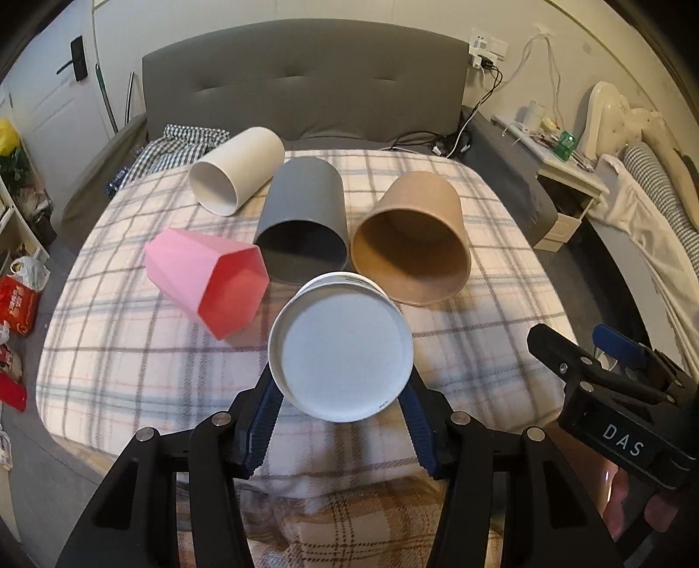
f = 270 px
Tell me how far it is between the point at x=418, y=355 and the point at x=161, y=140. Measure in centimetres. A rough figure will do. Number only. 98
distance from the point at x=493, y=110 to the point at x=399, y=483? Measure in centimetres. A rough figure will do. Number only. 127
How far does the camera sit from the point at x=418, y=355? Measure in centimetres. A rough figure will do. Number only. 19
